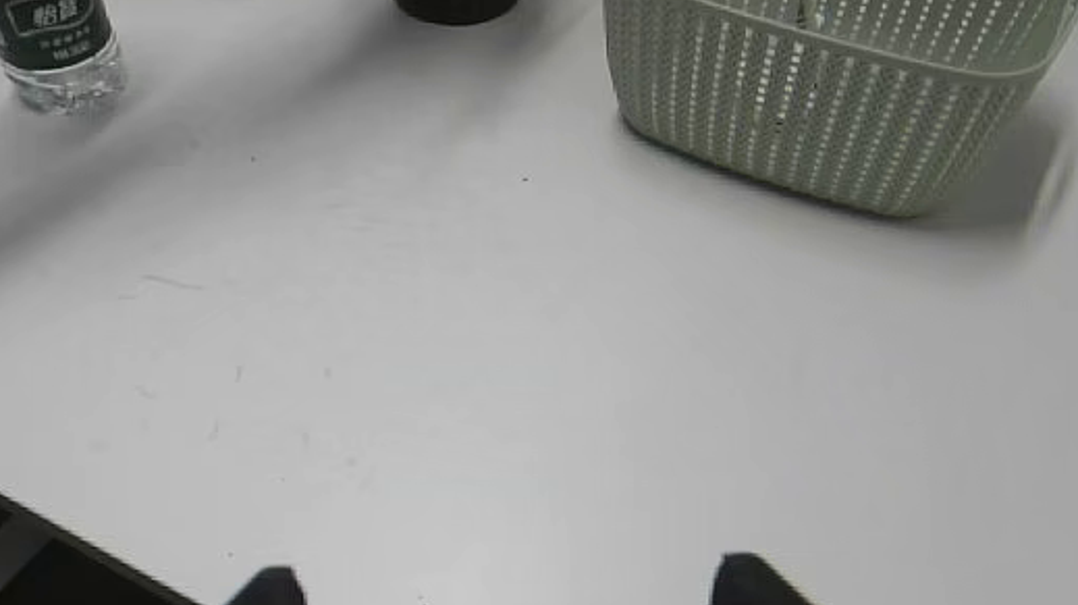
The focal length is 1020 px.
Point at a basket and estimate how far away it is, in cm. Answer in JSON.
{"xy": [852, 86], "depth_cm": 43.6}
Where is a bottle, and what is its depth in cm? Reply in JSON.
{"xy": [44, 13], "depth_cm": 49.4}
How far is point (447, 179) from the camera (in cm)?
50.9
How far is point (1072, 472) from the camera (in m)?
0.40
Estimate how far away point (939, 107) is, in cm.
42.8
